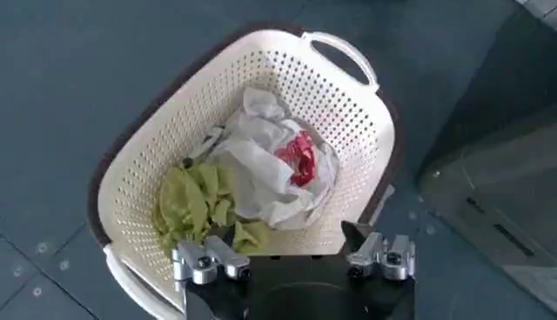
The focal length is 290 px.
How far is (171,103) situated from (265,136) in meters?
0.19

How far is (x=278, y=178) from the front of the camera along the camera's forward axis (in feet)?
1.68

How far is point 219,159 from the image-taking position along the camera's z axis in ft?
1.71

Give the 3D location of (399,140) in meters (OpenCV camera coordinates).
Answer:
(0.187, -0.030, 0.438)

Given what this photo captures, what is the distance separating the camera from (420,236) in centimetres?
63.7

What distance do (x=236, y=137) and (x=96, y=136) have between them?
0.965ft

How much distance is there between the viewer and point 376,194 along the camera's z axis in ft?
1.36

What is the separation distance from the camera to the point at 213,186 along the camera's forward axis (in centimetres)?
49.0

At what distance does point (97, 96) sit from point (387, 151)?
578mm

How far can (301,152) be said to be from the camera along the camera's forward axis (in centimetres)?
54.0

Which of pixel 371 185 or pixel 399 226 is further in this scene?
pixel 399 226

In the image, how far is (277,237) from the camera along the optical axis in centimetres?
51.4

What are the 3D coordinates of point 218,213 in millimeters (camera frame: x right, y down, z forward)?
(-99, 90, 485)

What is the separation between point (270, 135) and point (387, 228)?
340 millimetres

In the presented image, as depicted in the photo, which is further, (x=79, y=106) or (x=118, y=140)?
(x=79, y=106)

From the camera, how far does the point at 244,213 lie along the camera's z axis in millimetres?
504

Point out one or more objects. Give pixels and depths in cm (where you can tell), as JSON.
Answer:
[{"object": "white cloth", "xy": [261, 164], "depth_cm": 51.5}, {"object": "green cloth", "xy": [195, 200]}, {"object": "cream perforated laundry basket", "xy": [339, 104]}]
